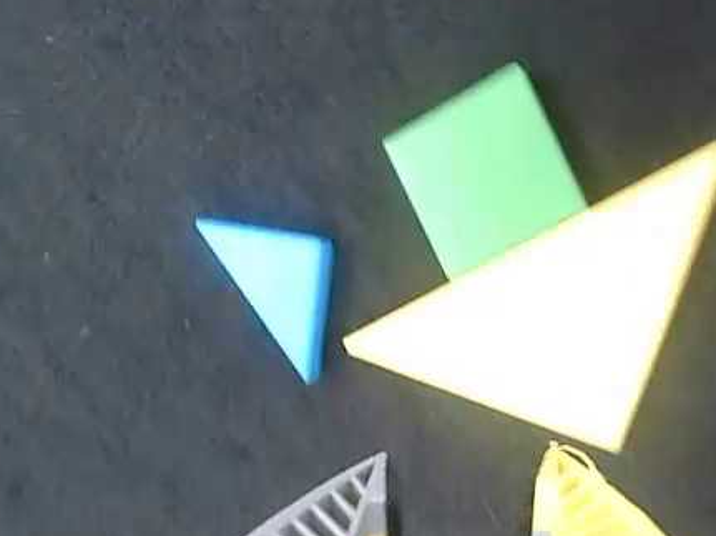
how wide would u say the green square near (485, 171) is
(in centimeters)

3.4 centimeters

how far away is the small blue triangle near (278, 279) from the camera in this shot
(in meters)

0.183 meters

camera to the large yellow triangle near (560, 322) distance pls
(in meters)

0.167 meters

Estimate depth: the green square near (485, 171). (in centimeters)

16.5 centimeters

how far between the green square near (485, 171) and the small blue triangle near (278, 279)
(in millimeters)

57 millimeters

